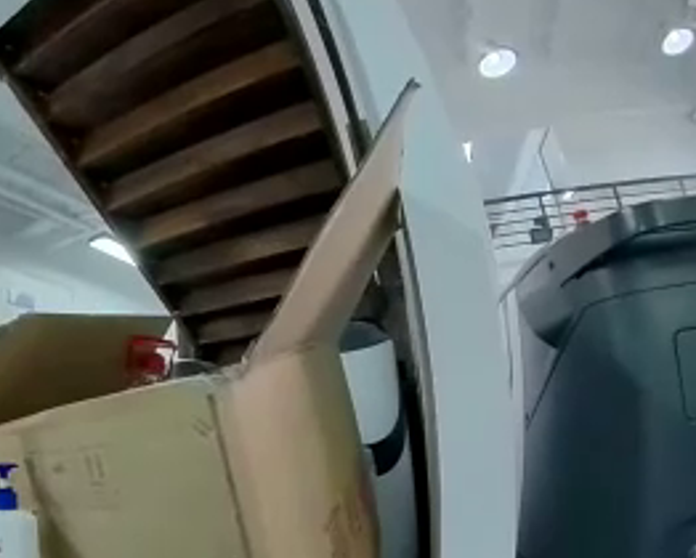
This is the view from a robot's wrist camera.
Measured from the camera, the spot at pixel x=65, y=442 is 32.1 centimeters away.
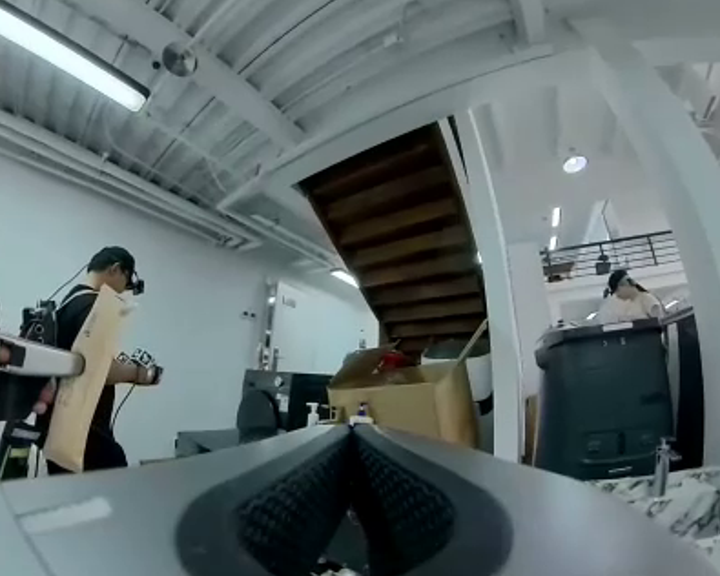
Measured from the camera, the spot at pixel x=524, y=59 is 108.0 centimeters away.
